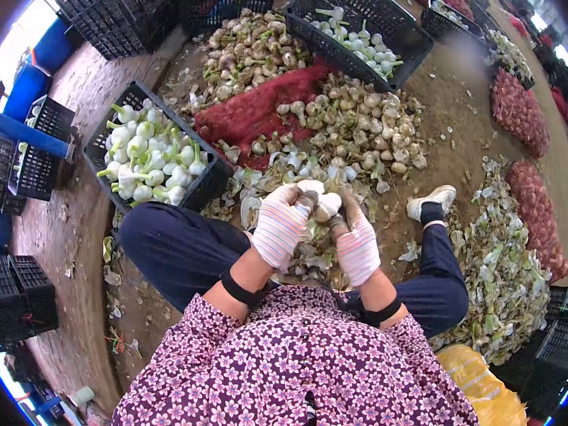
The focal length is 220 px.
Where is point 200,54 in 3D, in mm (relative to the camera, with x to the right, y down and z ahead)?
(-388, -720, 756)

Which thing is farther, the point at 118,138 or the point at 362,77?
the point at 362,77

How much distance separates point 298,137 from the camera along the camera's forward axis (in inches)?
28.79

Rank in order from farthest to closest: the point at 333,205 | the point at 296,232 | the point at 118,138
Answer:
the point at 118,138, the point at 333,205, the point at 296,232

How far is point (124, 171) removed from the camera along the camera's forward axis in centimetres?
46.2

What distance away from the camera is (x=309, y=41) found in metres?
0.588

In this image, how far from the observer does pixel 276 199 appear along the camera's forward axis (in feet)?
1.039

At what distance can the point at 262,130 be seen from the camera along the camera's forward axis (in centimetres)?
69.3

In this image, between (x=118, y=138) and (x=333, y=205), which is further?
(x=118, y=138)

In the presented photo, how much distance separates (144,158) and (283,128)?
465 millimetres

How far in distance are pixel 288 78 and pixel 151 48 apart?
29.66 inches

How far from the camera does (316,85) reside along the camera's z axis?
712mm

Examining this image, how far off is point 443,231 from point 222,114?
83.0 centimetres

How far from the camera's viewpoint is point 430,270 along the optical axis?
0.483m

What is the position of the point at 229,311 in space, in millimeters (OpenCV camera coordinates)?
(-82, 148, 300)

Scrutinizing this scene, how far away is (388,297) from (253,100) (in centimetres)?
67.9

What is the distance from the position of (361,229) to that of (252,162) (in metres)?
0.497

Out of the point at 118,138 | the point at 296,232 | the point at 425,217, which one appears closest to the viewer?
the point at 296,232

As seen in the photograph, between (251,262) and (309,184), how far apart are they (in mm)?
147

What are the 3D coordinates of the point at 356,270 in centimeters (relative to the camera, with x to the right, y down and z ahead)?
(11.3, 9.0, 32.0)

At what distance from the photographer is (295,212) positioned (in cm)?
31.3

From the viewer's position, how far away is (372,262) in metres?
0.317
